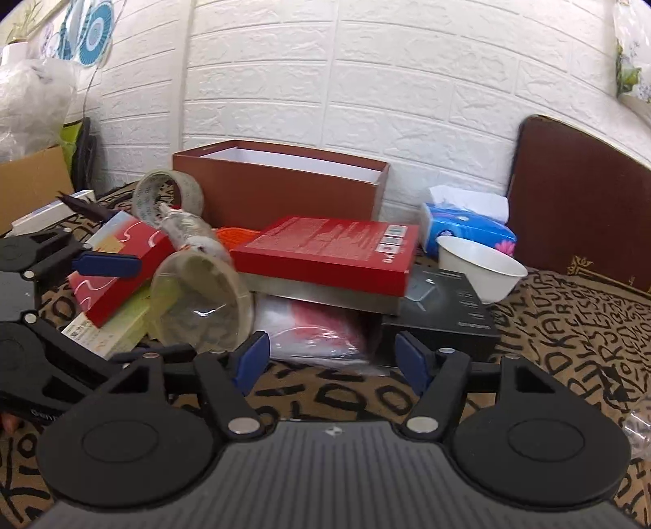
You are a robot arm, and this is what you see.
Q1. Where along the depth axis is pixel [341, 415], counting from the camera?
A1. ~187 millimetres

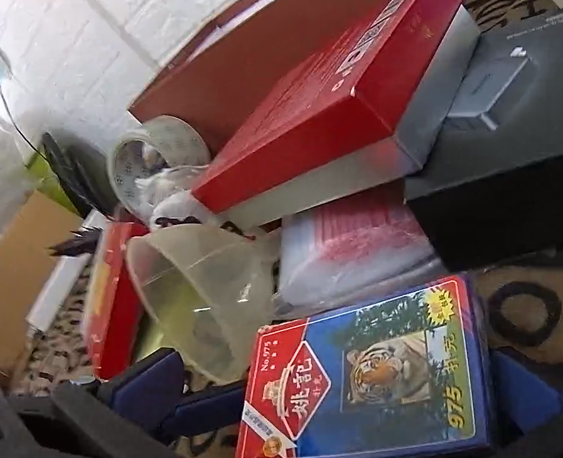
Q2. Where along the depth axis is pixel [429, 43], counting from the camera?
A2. ~159 millimetres

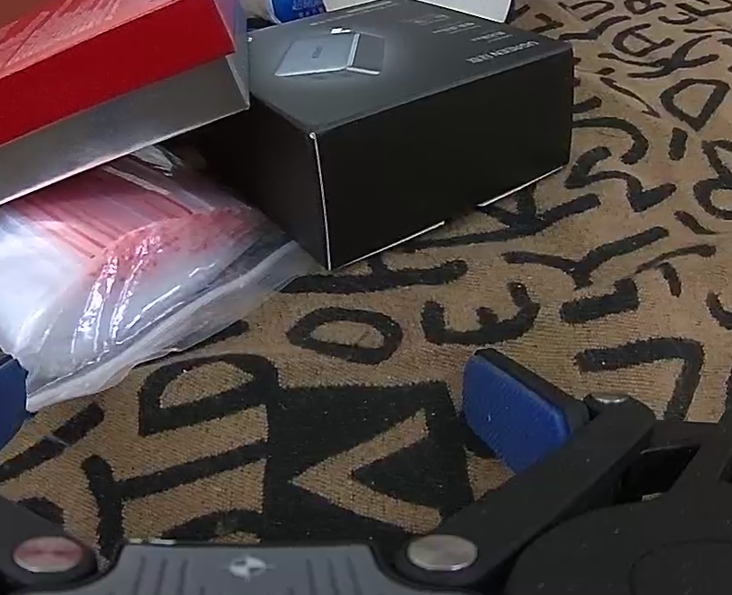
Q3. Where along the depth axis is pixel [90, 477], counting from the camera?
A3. ~142 millimetres

